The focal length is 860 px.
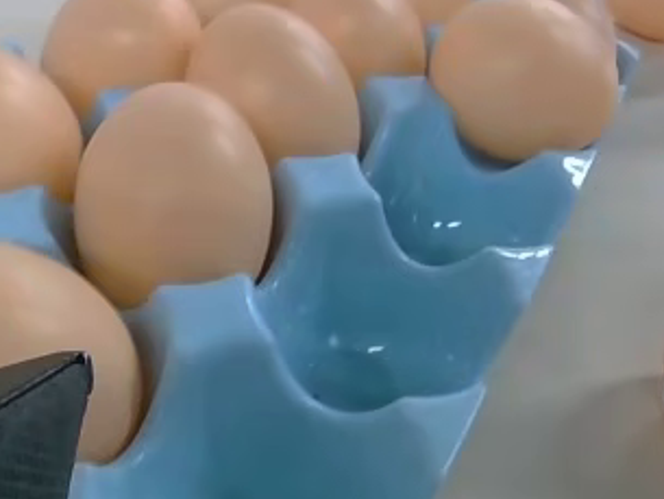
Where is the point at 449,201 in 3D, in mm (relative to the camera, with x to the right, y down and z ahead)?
(28, -11, 212)

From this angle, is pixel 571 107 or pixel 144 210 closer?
pixel 144 210

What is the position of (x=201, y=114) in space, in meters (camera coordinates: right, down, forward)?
(-0.025, -0.025, 0.164)

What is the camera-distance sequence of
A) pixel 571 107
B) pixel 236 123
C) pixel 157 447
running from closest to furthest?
pixel 157 447
pixel 236 123
pixel 571 107

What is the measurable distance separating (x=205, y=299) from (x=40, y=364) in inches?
2.04

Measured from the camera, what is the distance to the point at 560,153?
0.681ft

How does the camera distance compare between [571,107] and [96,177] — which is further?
[571,107]

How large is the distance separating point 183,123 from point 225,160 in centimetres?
1.1

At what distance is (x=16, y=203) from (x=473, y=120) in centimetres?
11.1

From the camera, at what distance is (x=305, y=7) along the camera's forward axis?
226 mm

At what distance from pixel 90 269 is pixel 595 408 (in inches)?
4.30

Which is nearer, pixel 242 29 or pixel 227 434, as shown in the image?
pixel 227 434

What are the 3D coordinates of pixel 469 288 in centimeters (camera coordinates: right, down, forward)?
(2.7, 0.8, 17.0)

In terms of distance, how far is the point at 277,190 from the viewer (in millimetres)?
176

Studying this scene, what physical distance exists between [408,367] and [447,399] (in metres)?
0.04

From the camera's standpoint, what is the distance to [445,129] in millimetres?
214

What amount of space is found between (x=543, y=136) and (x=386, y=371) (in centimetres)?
8.0

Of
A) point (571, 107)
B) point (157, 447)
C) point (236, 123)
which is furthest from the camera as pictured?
point (571, 107)

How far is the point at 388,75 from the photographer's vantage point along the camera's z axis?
222 mm

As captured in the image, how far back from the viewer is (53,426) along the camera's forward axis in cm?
8.7

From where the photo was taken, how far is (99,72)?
0.657 ft

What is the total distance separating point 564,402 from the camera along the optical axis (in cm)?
18.4

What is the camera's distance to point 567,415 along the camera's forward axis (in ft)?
0.59
